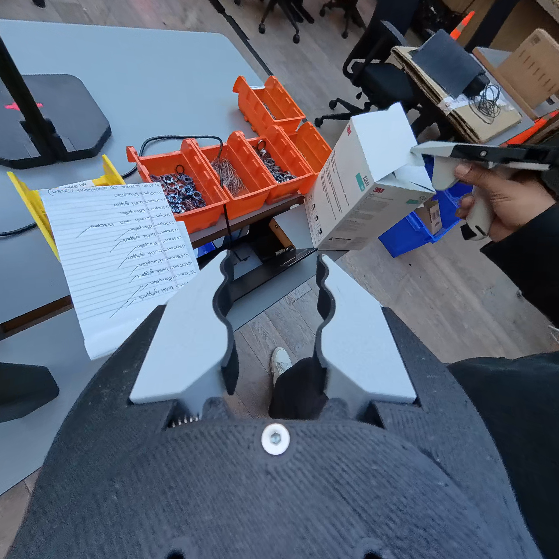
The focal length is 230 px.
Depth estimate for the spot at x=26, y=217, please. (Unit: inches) Its depth is about 13.8 inches.
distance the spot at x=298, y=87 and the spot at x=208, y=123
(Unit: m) Straight line: 2.130 metres.
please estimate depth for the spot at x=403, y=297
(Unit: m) 1.642 metres.
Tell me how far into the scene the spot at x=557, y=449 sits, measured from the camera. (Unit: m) About 0.158 metres.
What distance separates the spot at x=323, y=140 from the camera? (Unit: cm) It's roughly 56.6 centimetres from the lens.
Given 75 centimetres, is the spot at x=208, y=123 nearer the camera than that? yes
